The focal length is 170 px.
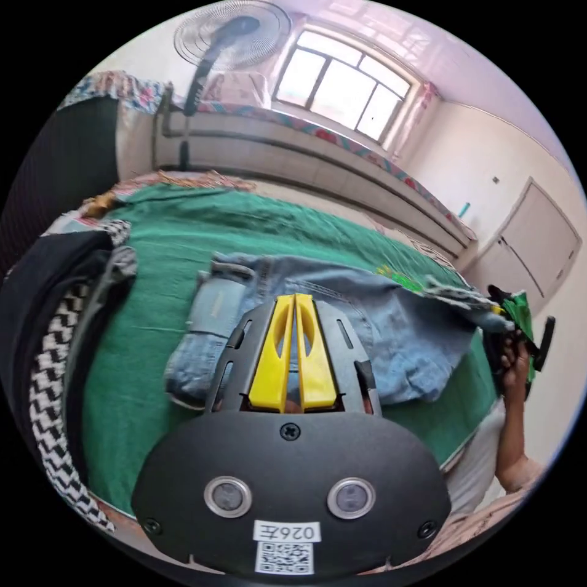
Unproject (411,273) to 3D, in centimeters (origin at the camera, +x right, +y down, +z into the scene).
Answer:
(46.3, -8.1, 58.4)

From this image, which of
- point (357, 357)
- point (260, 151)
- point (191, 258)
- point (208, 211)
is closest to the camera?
point (357, 357)

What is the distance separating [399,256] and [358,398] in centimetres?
71.8

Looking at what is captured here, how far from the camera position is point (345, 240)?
53.7cm

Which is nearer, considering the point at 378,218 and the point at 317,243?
the point at 317,243

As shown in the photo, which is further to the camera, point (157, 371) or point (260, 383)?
point (157, 371)

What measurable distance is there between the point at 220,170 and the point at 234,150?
16.9cm

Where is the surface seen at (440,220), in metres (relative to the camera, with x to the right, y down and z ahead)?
(1.626, -0.824, 1.412)

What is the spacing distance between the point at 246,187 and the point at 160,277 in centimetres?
51.6

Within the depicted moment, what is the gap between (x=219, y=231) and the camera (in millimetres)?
397

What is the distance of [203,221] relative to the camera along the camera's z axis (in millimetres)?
402

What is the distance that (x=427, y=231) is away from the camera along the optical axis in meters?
1.513

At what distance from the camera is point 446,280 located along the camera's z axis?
0.706 m

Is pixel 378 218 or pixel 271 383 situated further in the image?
pixel 378 218

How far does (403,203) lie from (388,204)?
0.165 m

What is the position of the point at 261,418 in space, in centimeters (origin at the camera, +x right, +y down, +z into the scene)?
(-1.1, 4.1, 4.8)

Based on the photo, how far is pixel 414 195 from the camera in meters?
1.215

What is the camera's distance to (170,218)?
1.224ft

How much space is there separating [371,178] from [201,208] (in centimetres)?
131.3

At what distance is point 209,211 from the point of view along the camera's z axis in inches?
16.43

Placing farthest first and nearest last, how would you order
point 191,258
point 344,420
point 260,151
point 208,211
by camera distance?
point 260,151
point 208,211
point 191,258
point 344,420

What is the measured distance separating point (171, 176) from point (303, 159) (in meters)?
0.876

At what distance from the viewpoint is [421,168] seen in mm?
2196
